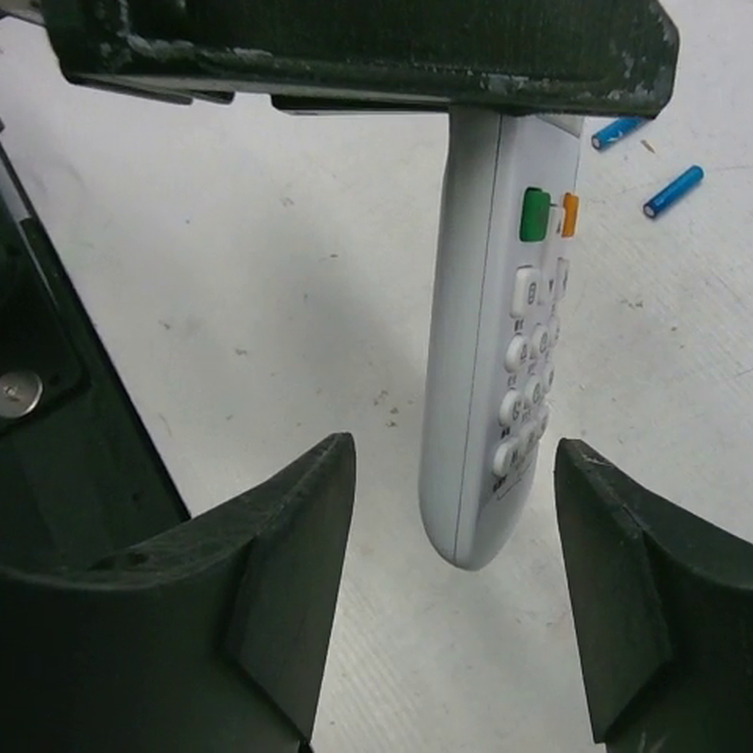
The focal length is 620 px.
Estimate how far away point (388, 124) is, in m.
0.411
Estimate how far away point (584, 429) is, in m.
0.329
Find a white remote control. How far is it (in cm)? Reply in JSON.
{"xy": [510, 204], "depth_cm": 10.6}
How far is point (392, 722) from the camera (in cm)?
28.5
